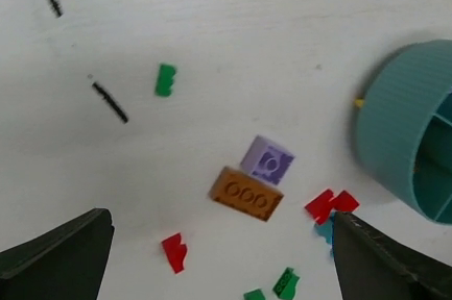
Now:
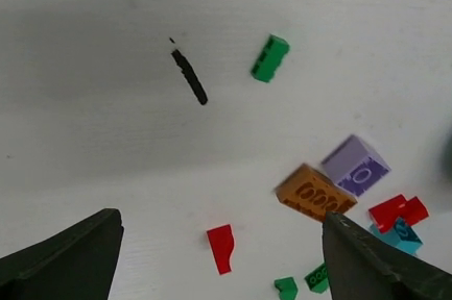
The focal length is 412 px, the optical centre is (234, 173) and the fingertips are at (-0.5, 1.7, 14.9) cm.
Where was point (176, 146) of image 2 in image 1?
[114, 160]
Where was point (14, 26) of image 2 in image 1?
out of view
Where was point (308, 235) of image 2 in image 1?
[256, 236]
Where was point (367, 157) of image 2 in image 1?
[268, 148]
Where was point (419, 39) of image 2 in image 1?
[278, 50]
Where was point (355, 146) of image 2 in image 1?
[260, 144]
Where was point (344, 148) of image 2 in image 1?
[253, 147]
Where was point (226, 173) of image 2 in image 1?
[161, 182]
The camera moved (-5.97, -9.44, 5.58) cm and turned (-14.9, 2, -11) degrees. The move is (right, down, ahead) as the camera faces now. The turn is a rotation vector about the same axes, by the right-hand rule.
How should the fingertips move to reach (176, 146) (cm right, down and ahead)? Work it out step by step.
Same point in image 1: (114, 160)
Lens distortion: small
With the camera's turn undone = (114, 160) rotated by (14.9, -2, 11) degrees = (107, 23)
Parallax in y = 23 − 146 = -123 px
Pixels from centre = 23 − 173 = -150 px
Depth = (focal length × move down − pixels from centre × move ahead) ÷ parallax = (412 × (-9.44) − (-150) × 5.58) ÷ (-123) = (-3889.28 − (-837)) ÷ (-123) = -3052.28 ÷ (-123) = 24.8 cm
Right of the camera = (x − centre x) × depth ÷ focal length = (176 − 234) × 24.8 ÷ 412 = -3.5 cm
Down from the camera = (y − centre y) × depth ÷ focal length = (146 − 173) × 24.8 ÷ 412 = -1.6 cm
Offset = (right, down, depth) − fingertips = (-3.5, -1.6, 24.8) − (-0.5, 1.7, 14.9) = (-3.0, -3.3, 9.9) cm
Between the fingers? no
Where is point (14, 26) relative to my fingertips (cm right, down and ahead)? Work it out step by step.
Same point in image 1: out of view, so can't triangulate
Depth ≈ 17.8 cm
Right of the camera ≈ -9.7 cm
Down from the camera ≈ -6.5 cm
Offset = (right, down, depth) − fingertips = (-9.7, -6.5, 17.8) − (-0.5, 1.7, 14.9) = (-9.2, -8.2, 2.9) cm
Between the fingers? no
